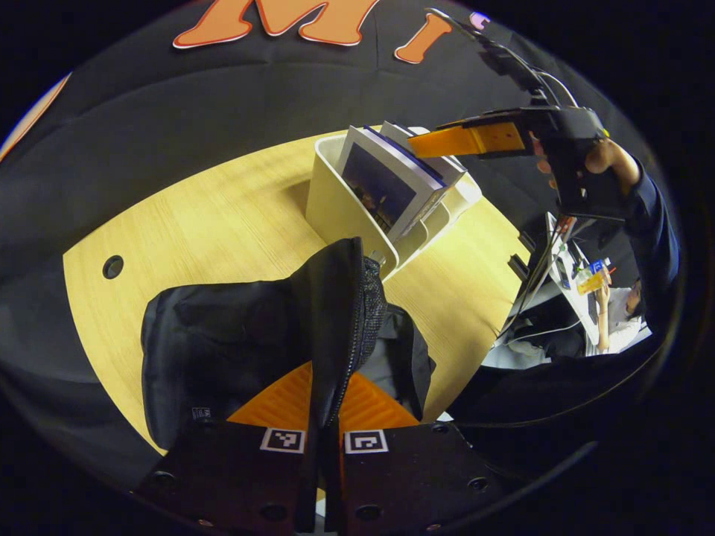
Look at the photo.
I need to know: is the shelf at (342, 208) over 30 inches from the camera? No.
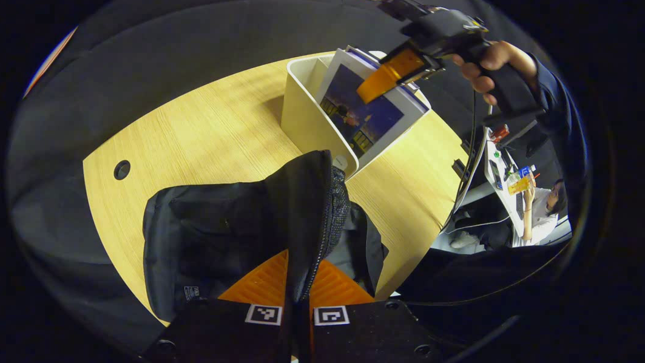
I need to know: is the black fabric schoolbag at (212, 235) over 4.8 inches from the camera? Yes.
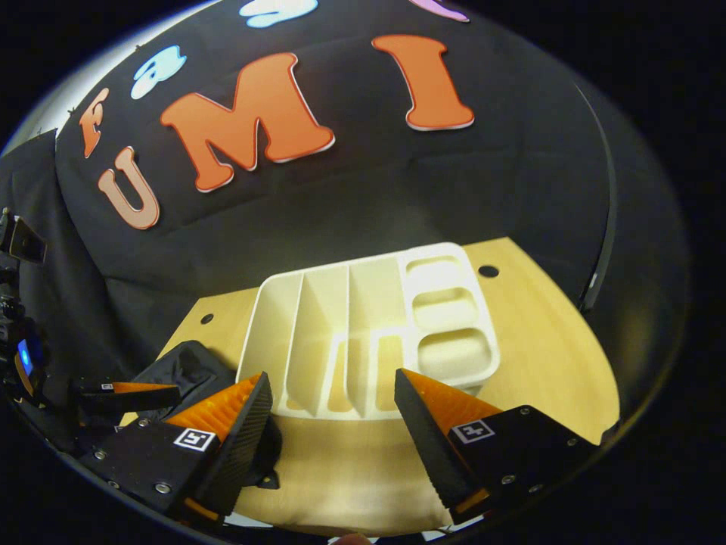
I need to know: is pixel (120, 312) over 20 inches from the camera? Yes.
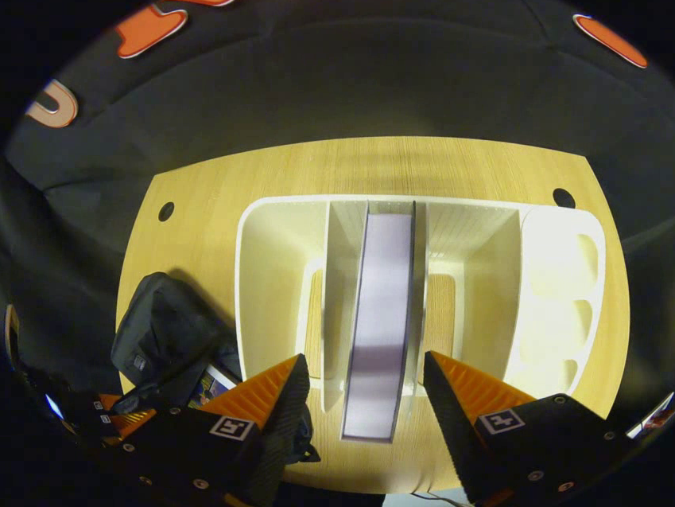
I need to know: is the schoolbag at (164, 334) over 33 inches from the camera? No.
